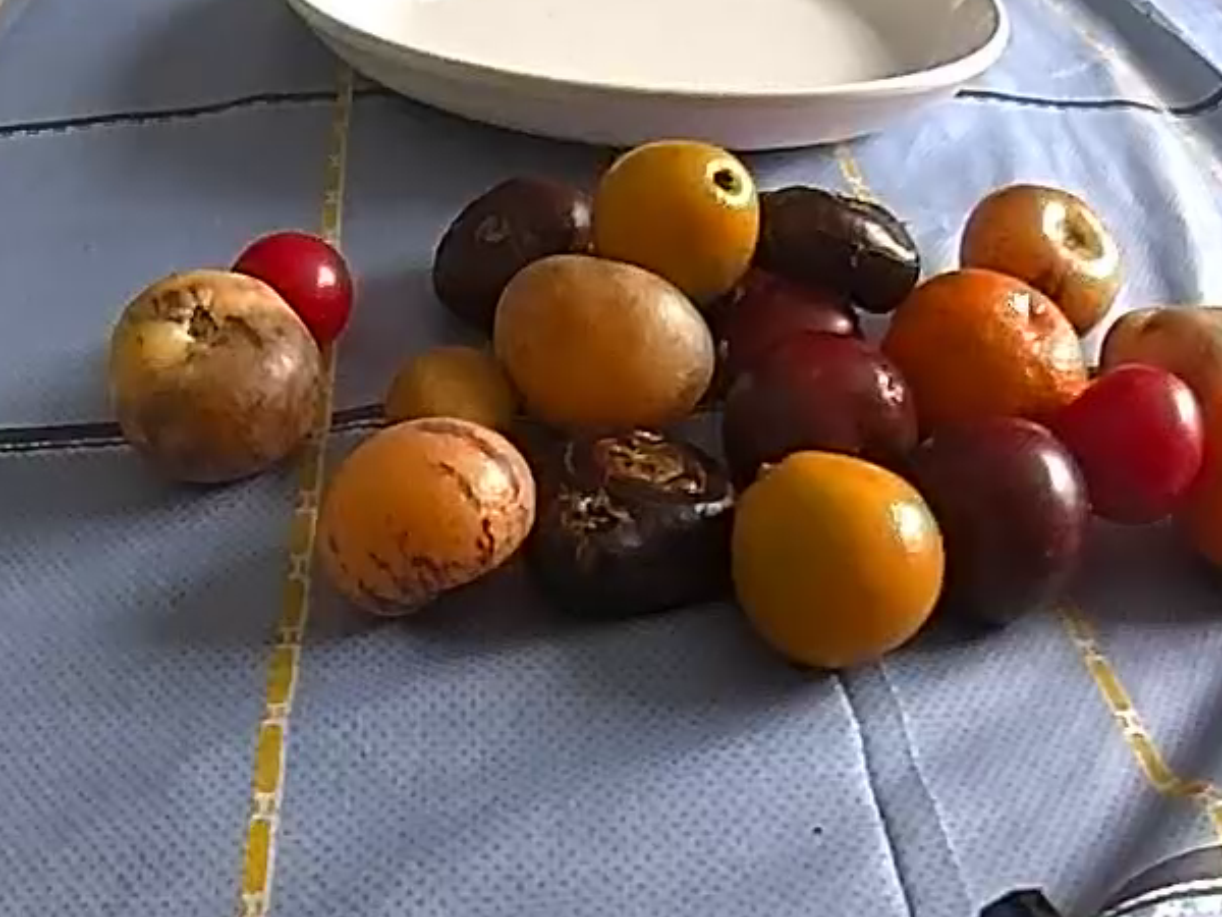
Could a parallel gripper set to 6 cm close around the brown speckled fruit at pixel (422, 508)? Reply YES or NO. YES
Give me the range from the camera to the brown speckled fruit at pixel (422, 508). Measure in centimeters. 22 cm
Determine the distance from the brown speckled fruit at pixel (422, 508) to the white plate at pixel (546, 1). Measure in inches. 12 in
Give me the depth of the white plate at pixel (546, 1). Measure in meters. 0.45 m
